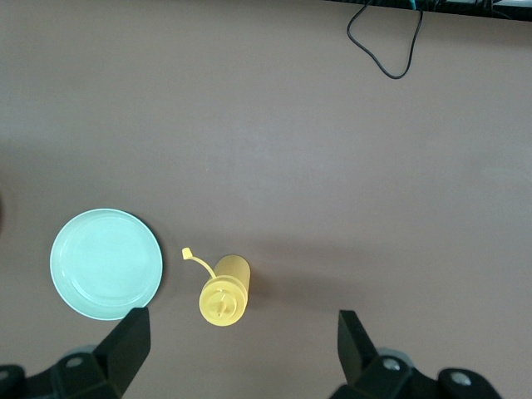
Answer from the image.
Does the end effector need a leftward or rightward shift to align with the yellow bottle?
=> Left
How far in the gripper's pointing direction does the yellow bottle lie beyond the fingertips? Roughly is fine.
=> 241 mm
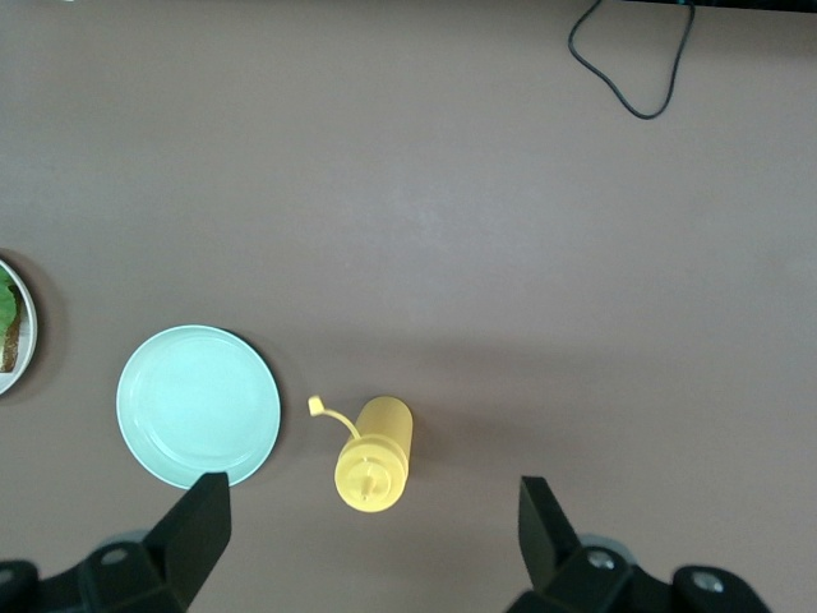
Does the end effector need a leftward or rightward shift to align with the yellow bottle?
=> Left
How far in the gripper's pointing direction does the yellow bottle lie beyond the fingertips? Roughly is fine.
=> 242 mm
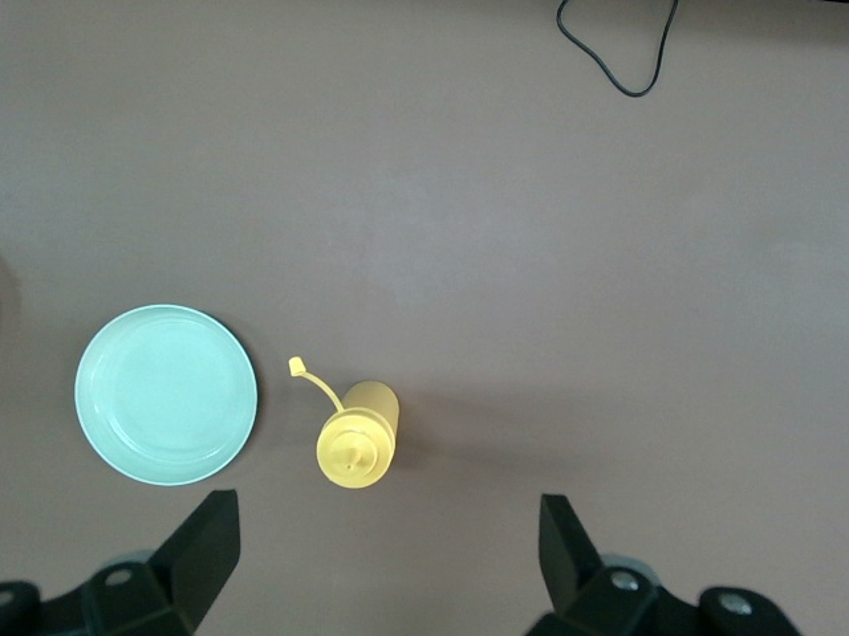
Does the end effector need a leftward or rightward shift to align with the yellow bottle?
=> Left
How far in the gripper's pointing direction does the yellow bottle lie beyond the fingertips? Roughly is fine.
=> 235 mm
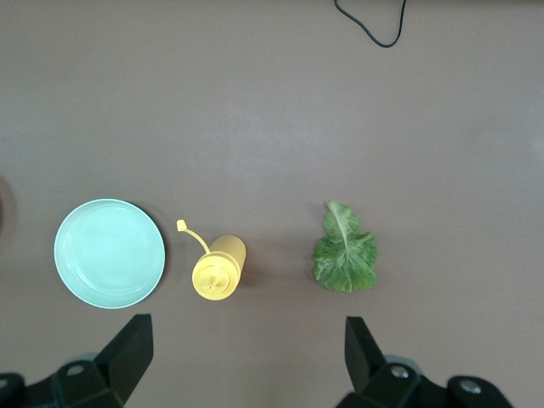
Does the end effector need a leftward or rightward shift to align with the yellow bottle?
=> Left
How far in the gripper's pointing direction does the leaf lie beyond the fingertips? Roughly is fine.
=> 410 mm
